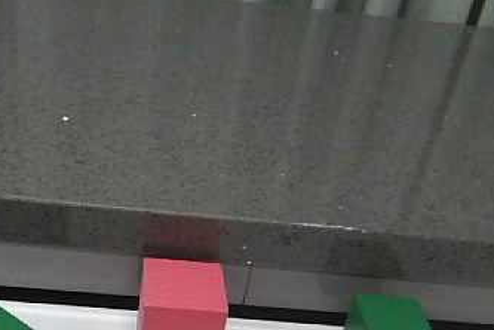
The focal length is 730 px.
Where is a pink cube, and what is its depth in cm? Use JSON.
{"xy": [183, 299], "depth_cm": 50.6}
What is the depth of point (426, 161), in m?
0.65
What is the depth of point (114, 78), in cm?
74.6
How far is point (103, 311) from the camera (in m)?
0.58
